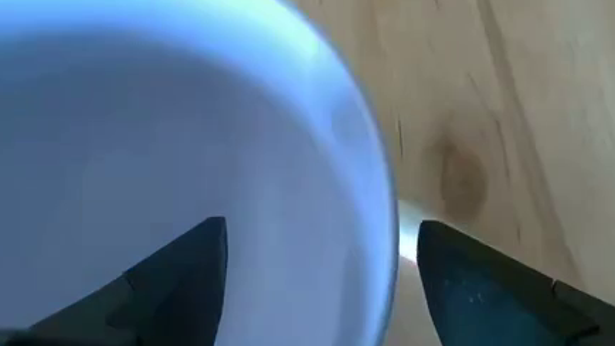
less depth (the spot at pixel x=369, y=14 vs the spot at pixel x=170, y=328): the spot at pixel x=170, y=328
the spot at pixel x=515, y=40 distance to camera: 19.2 cm
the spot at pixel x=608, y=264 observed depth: 16.3 cm
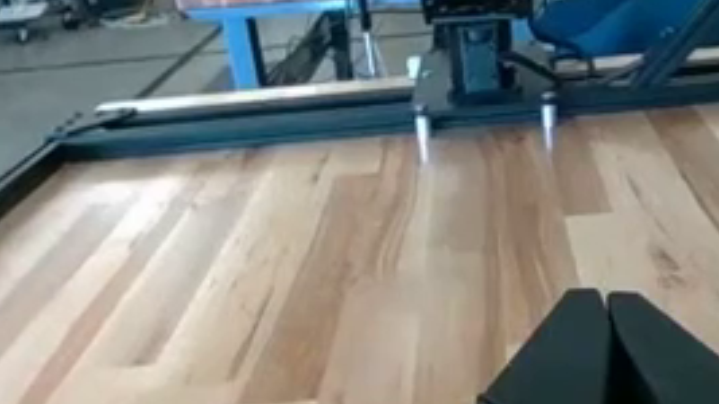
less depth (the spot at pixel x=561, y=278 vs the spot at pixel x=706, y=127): the spot at pixel x=561, y=278
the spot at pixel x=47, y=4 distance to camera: 516.0 cm
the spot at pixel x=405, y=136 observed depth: 76.7 cm
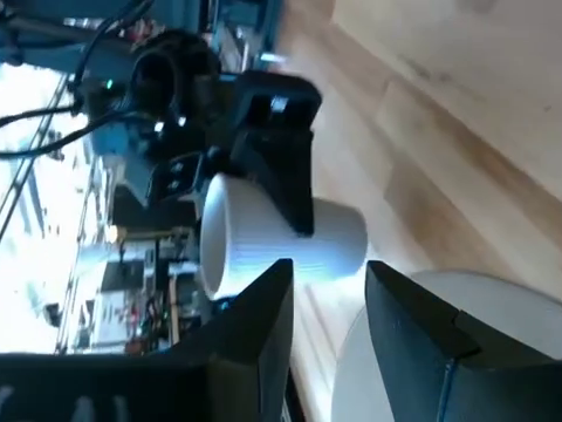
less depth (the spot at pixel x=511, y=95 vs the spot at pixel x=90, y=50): the spot at pixel x=511, y=95
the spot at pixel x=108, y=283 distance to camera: 415.4 cm
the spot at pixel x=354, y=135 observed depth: 36.9 cm
